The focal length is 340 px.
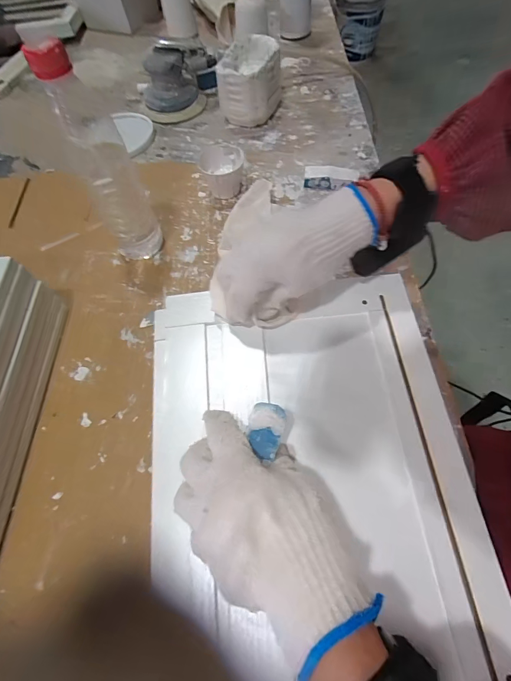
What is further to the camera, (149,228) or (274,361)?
(149,228)

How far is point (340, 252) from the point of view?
25.6 centimetres

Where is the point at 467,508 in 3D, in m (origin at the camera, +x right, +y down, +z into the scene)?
(0.148, 0.117, 0.237)

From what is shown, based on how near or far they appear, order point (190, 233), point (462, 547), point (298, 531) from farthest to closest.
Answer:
point (190, 233)
point (462, 547)
point (298, 531)

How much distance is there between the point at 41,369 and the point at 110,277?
136 millimetres

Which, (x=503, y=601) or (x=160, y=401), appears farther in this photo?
(x=160, y=401)

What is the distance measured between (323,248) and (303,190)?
0.279 m

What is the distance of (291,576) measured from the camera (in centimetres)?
16.4

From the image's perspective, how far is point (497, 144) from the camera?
224 millimetres

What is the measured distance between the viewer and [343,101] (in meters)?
0.592

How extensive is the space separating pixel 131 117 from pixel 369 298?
558 millimetres

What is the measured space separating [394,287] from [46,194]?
503 millimetres

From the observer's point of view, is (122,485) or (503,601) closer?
(503,601)

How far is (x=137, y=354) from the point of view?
0.382 metres

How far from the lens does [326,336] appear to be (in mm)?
312

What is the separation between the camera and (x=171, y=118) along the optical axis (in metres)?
0.589

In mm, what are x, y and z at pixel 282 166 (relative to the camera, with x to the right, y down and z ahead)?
(40, -263, 513)

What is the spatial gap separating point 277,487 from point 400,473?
0.117m

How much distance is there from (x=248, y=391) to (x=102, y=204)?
0.259m

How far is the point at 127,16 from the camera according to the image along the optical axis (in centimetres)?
76.2

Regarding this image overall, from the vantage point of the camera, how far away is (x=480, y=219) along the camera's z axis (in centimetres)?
24.9

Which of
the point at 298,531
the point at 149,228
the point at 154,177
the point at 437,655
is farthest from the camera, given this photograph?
the point at 154,177

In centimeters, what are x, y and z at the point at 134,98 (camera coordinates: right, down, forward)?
(-22.8, -45.7, 64.3)
